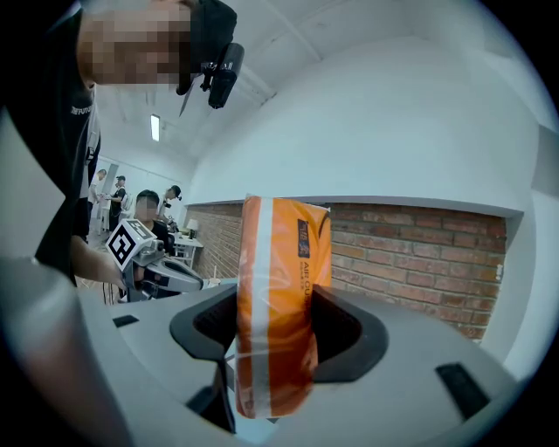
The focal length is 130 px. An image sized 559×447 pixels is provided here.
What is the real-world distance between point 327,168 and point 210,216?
1.884 meters

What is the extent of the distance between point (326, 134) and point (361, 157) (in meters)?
0.271

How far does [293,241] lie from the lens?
9.6 cm

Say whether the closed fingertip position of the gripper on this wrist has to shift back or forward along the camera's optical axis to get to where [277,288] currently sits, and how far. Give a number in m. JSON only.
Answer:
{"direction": "back", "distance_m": 0.019}

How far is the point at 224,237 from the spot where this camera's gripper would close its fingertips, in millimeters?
1485

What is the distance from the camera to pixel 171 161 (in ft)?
11.034

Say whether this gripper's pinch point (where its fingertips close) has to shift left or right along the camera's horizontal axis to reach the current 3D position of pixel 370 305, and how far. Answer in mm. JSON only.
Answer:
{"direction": "right", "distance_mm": 61}

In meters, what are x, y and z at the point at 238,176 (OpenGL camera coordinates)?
(-0.395, 0.456, -1.219)

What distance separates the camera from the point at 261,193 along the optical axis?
35.37 inches

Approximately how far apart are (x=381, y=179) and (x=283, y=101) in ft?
4.091

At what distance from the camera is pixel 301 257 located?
9.6 centimetres

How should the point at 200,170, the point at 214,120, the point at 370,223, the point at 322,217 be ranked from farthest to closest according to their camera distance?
the point at 200,170 > the point at 214,120 > the point at 370,223 > the point at 322,217

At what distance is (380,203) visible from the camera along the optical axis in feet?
1.688

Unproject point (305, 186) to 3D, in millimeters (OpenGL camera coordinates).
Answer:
(133, 190, -657)

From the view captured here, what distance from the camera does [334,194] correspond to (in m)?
0.543

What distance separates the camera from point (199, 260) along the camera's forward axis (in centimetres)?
196.3

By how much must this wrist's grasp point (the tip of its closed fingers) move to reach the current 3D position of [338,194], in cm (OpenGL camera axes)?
(25.9, 17.8, -42.3)

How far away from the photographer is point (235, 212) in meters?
1.388

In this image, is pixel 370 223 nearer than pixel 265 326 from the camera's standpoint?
No

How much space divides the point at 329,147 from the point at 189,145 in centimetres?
429.2

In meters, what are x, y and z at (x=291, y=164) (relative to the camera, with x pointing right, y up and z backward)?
(0.072, 0.357, -0.759)

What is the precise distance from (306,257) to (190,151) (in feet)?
16.345

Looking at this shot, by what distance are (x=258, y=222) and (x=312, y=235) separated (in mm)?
43

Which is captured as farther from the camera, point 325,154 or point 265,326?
point 325,154

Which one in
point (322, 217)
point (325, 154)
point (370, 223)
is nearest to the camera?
point (322, 217)

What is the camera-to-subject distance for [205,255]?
1.784 metres

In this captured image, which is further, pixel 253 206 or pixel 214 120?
pixel 214 120
